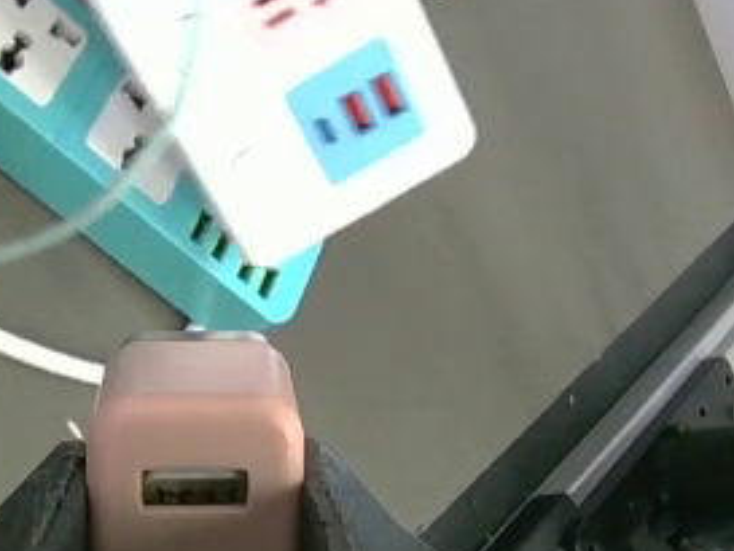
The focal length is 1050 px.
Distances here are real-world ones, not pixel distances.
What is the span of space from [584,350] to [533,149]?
0.107 meters

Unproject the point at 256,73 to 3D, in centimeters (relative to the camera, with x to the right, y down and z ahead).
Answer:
(-2.8, -5.1, 26.9)

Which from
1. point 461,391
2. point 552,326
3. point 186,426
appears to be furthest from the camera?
point 552,326

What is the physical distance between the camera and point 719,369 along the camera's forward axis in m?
0.645

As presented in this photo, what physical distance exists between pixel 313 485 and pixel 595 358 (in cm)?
46.9

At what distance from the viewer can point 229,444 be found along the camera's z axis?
0.122 metres

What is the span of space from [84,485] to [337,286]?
31.8 centimetres

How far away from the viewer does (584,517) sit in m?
0.524

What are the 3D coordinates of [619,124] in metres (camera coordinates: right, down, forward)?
(0.142, -0.085, 0.638)

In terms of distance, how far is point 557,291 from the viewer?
55.9 centimetres

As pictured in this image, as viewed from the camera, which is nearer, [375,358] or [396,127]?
[396,127]

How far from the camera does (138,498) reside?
121mm

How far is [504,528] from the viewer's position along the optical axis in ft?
1.636

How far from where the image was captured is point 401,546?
0.104m

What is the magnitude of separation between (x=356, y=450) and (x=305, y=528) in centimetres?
30.6

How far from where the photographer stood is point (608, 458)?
55.5 centimetres

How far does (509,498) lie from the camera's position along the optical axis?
0.503m

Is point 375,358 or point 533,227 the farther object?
point 533,227

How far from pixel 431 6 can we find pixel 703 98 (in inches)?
10.69

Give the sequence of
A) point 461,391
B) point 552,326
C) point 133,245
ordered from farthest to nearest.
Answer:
point 552,326 → point 461,391 → point 133,245

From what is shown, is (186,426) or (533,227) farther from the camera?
(533,227)

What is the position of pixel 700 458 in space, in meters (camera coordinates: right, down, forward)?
(0.164, 0.092, 0.553)

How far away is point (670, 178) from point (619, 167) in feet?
0.187
